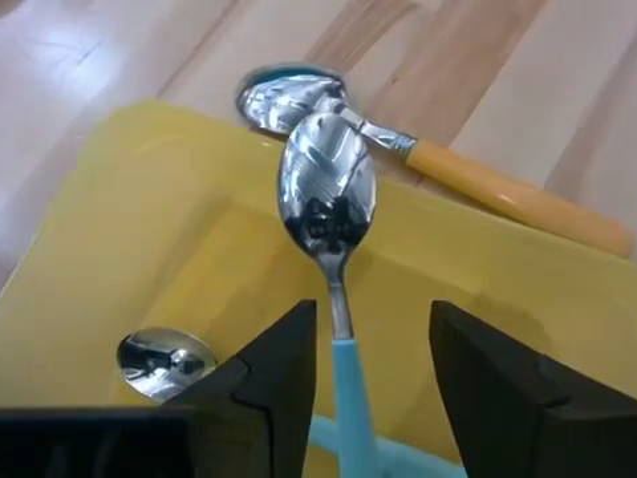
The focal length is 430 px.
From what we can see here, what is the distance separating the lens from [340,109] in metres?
0.20

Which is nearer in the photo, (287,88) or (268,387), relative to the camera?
(268,387)

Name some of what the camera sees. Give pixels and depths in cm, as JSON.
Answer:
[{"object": "blue spoon", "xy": [331, 211], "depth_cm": 12.0}]

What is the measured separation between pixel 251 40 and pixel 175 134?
0.06 metres

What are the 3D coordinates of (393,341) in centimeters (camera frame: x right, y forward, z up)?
(3.1, 17.5, -4.2)

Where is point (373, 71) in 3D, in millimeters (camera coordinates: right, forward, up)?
(27, 210, 82)

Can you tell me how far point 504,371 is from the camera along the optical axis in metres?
0.07

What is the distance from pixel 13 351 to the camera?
0.20 meters

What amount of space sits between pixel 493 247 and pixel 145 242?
157 millimetres

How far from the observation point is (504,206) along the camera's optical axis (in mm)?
177

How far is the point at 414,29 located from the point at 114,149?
162mm

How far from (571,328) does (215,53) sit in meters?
0.21

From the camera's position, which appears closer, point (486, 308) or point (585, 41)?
point (486, 308)

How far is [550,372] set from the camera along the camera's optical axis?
0.07 metres

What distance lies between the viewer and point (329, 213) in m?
0.12

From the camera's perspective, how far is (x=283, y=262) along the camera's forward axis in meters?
0.19

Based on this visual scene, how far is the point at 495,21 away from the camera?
0.21m
